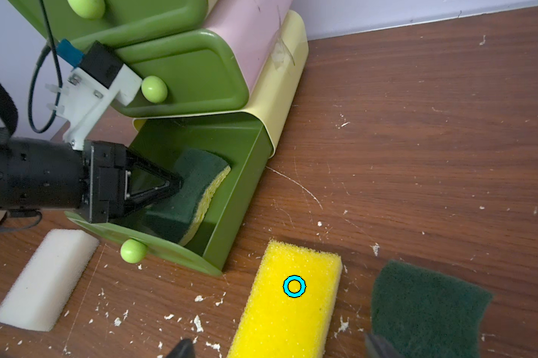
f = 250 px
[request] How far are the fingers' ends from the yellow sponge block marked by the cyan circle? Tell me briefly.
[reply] Approximately 5.0 inches.
